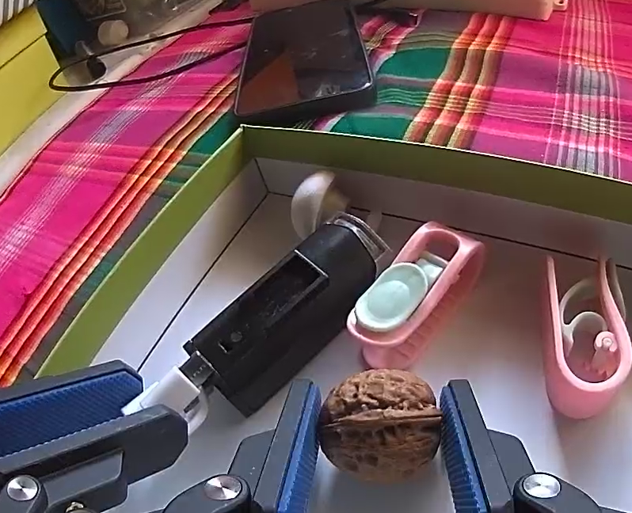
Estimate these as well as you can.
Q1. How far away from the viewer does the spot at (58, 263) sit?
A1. roughly 21.9 centimeters

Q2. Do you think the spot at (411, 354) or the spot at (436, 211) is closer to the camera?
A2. the spot at (411, 354)

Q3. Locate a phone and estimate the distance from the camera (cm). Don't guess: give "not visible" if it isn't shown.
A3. (306, 58), 26.9 centimeters

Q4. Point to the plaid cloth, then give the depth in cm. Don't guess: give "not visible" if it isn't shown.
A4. (617, 74), 21.5 centimeters

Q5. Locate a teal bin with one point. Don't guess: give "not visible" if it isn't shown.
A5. not visible

